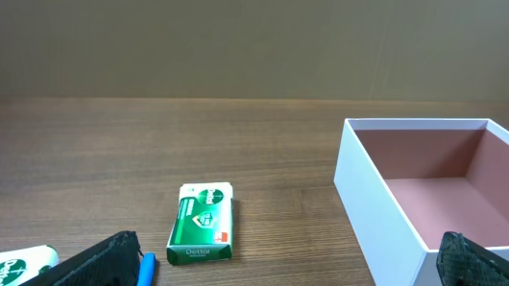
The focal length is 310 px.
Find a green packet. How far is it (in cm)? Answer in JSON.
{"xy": [201, 233], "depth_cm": 28.5}
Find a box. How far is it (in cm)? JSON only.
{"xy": [436, 176], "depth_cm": 42.6}
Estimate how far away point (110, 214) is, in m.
0.333
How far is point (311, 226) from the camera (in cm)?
33.8
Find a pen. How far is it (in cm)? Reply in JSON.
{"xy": [148, 265], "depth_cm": 27.1}
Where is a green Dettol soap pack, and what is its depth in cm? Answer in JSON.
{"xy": [12, 267], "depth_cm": 24.2}
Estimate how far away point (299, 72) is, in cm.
60.5
